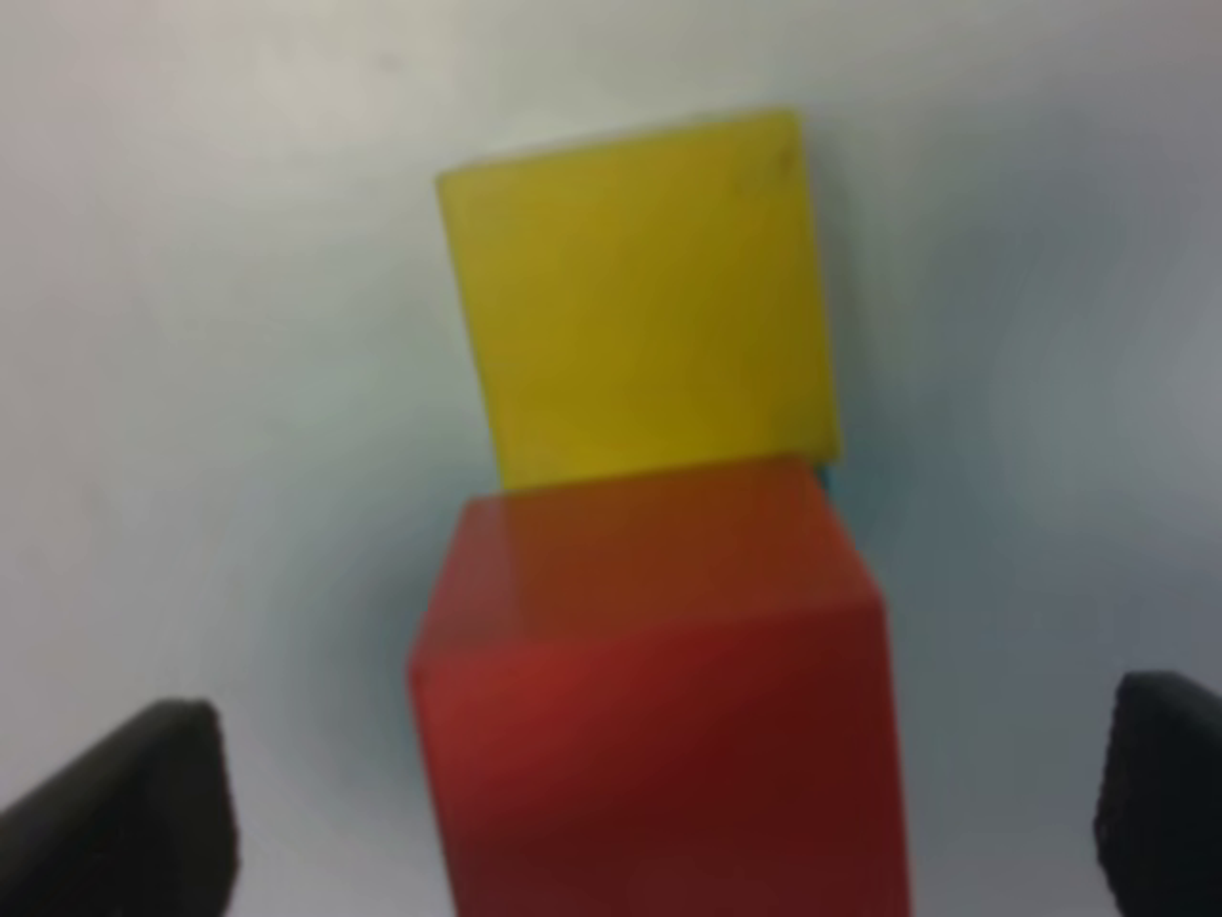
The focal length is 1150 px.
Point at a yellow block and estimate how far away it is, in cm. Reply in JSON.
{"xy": [640, 297], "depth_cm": 13.2}
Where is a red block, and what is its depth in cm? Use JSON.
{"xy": [659, 688], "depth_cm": 10.0}
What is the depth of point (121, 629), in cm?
18.1
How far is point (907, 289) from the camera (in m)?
0.17
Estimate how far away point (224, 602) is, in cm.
18.0
